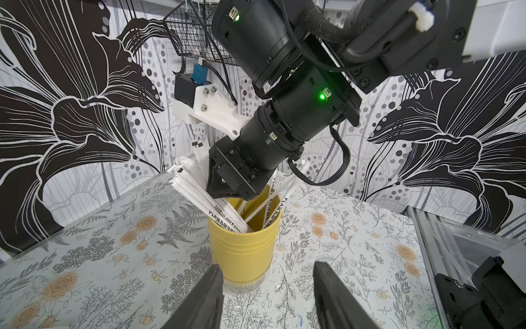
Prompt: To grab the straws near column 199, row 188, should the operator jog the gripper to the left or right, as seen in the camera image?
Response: left

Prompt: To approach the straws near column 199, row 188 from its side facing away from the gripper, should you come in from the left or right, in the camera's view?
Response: left

